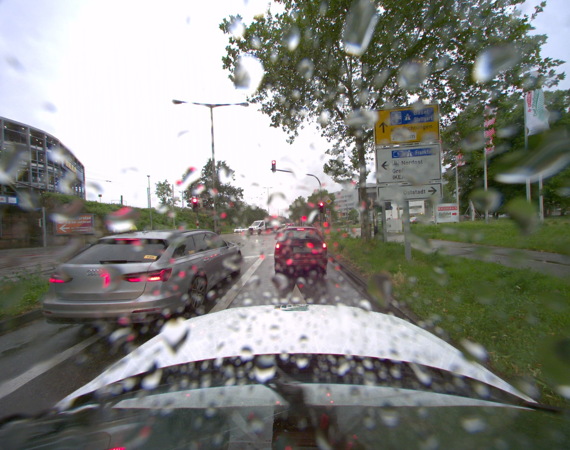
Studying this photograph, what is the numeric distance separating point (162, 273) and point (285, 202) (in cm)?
391

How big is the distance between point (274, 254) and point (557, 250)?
1030 centimetres

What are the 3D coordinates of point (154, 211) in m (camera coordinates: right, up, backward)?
(-30.40, 2.73, -48.36)

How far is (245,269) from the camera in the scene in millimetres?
7037

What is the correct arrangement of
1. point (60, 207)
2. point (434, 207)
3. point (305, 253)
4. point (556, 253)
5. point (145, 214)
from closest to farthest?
point (305, 253) < point (556, 253) < point (434, 207) < point (60, 207) < point (145, 214)

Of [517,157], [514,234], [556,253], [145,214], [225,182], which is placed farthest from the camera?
[225,182]

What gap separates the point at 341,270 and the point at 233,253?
3593mm

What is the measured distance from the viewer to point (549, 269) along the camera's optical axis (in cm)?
570

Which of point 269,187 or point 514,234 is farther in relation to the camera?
point 269,187

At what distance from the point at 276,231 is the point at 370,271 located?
3.39m

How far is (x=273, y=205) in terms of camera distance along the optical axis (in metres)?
6.19

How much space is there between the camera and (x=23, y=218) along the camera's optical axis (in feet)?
88.3

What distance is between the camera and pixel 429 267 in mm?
6019

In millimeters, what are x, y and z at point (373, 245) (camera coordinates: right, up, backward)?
(4044, -1049, -10162)

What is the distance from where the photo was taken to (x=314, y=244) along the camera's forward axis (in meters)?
6.18

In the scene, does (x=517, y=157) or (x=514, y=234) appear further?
(x=517, y=157)

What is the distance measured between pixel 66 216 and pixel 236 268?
36464mm

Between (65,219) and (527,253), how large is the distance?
44.3m

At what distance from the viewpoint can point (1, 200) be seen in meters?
24.5

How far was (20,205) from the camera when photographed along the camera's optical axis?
2642cm

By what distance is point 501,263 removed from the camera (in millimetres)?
5881

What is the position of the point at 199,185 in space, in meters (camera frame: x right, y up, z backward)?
(-25.85, 11.03, -61.71)
